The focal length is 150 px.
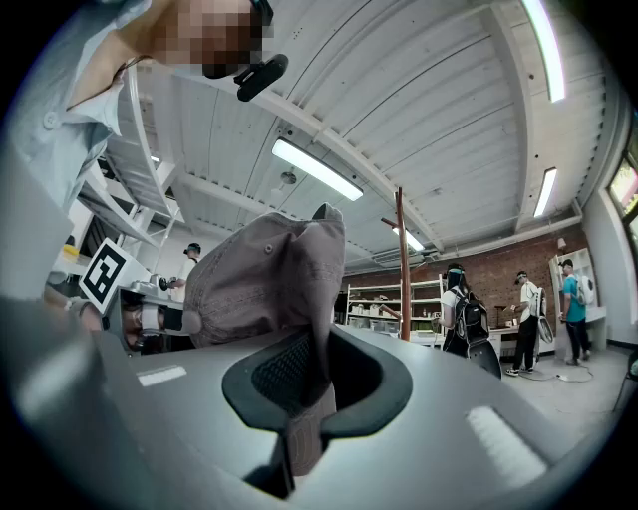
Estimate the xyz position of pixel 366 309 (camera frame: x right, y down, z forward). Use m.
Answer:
(1.388, 1.725, 4.265)

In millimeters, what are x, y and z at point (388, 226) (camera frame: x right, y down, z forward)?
(1464, -551, 3052)

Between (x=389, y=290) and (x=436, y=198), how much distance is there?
2.96 meters

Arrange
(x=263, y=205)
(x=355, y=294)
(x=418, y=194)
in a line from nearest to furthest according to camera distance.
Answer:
(x=418, y=194) → (x=263, y=205) → (x=355, y=294)

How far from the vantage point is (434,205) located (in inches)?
86.32

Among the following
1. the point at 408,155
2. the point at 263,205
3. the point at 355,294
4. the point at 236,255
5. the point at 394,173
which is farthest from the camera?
the point at 355,294

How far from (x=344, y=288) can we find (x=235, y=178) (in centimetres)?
420.8

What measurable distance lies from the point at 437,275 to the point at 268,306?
457.7 cm

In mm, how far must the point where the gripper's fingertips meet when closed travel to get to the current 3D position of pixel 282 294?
31

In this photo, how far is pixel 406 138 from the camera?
1.31 metres

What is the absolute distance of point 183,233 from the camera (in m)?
3.94

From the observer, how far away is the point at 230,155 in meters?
1.80

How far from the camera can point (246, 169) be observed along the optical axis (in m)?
2.06

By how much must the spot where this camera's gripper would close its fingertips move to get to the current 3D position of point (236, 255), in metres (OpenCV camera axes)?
(-0.059, -0.050, 0.003)

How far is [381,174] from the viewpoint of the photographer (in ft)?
5.98

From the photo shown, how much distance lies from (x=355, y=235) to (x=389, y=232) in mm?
822

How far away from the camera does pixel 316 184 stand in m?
2.25

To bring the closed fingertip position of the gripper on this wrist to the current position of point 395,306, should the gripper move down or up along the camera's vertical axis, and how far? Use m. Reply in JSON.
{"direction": "down", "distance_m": 1.463}

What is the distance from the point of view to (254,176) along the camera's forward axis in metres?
2.20

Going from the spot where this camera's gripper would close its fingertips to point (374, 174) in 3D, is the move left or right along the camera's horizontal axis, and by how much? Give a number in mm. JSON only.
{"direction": "right", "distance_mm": 684}

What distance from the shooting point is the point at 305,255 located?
0.338 ft

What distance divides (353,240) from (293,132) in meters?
2.96

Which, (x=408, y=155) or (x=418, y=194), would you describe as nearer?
(x=408, y=155)

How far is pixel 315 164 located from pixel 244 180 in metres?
1.52

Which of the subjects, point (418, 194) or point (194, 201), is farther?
point (194, 201)

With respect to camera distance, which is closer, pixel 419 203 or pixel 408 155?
pixel 408 155

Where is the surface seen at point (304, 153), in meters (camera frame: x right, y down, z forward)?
(-0.161, -1.006, 1.373)
